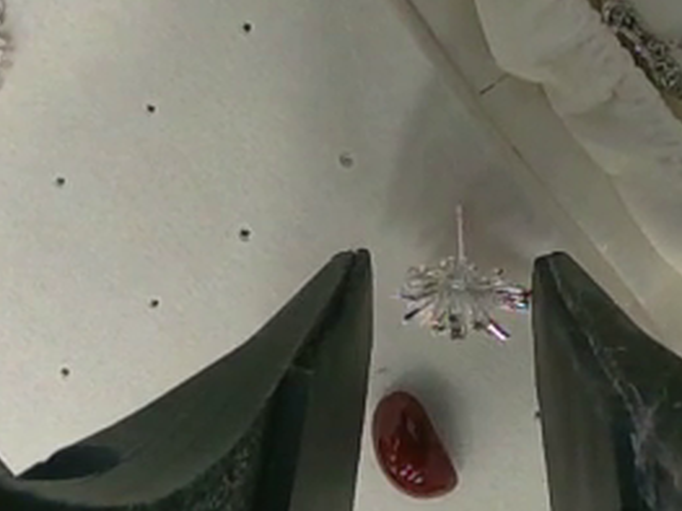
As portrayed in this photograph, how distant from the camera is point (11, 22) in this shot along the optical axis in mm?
165

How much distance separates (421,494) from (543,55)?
0.239ft

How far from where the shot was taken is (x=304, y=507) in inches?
3.52

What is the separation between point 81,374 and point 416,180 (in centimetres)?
6.7

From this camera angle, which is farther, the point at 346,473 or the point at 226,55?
the point at 226,55

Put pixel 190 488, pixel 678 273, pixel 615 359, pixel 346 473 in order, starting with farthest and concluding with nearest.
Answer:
pixel 678 273 → pixel 346 473 → pixel 615 359 → pixel 190 488

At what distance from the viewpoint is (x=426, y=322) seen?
0.164 metres

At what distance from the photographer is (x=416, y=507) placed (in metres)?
0.173

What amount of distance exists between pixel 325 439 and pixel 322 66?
72 mm

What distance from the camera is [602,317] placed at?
4.50 inches

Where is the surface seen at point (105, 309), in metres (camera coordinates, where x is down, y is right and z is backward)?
(0.009, -0.039, -0.175)

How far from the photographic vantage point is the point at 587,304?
4.67 inches

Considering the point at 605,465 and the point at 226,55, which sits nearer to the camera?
the point at 605,465

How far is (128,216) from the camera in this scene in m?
0.170

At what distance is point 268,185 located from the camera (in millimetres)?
163

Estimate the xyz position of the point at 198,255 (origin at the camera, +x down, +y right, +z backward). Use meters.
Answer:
(0.000, -0.023, -0.169)

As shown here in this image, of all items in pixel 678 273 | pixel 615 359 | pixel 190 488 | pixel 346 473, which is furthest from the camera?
pixel 678 273

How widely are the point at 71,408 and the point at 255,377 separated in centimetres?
9.1

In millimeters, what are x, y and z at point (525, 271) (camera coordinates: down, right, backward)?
(2, 29, -158)

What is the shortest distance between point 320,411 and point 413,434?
69mm

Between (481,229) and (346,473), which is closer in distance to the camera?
(346,473)

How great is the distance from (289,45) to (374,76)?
14 millimetres

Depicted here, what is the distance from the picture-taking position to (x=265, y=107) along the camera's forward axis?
160 mm
